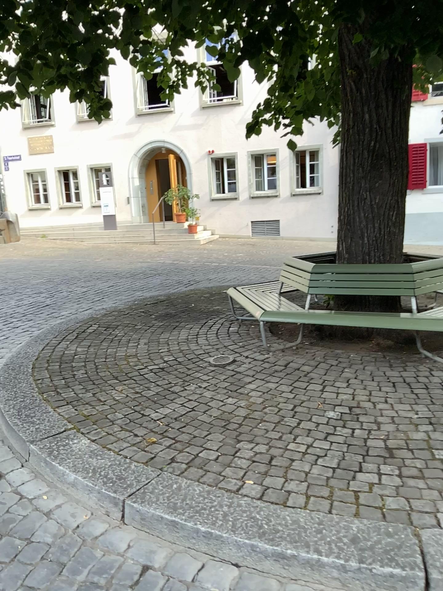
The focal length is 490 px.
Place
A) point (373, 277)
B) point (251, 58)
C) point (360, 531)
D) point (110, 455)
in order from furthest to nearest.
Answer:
point (251, 58) > point (373, 277) > point (110, 455) > point (360, 531)

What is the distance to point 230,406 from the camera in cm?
317

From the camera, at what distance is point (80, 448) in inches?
104

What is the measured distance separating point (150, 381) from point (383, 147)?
2842mm

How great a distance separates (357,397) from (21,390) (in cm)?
236

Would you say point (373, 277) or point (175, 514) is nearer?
point (175, 514)

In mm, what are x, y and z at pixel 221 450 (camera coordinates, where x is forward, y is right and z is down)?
(2586, -5, 824)

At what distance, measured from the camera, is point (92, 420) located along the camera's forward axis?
9.82 ft

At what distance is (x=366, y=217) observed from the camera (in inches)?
176

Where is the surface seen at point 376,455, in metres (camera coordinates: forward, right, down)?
(2.50, 0.78, 0.82)

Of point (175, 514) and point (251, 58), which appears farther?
point (251, 58)

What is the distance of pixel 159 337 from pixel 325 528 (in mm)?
3146

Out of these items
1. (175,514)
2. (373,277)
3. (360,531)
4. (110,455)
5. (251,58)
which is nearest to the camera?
(360,531)

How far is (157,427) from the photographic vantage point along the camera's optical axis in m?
2.88

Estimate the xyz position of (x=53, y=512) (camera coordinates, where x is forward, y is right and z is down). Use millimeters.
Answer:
(2260, -780, 1007)

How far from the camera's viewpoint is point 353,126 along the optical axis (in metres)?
4.41

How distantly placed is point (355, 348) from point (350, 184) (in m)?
1.50

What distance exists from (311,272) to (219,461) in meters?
2.38

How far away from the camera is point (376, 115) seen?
4.30 m

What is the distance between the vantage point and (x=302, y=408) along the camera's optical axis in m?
3.08

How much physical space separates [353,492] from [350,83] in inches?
141

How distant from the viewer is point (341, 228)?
4660 mm

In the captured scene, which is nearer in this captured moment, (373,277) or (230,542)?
(230,542)
